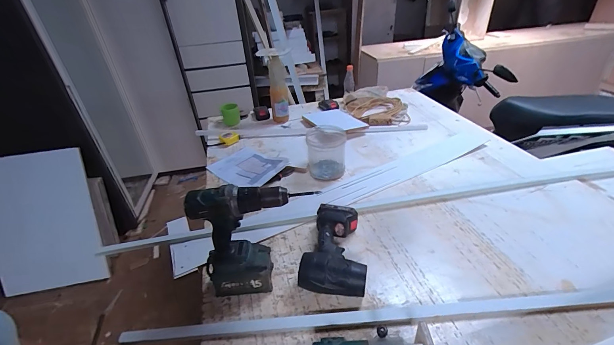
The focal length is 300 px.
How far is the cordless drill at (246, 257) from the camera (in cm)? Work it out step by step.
Edge pixels: (186, 193), (316, 192)
Actual span ≈ 29.2 cm
Span in pixels = √((316 − 186)² + (193 − 192)²) = 130 px
Distance = focal length × actual span ÷ span in pixels = 300 × 29.2 ÷ 130 = 67.4 cm
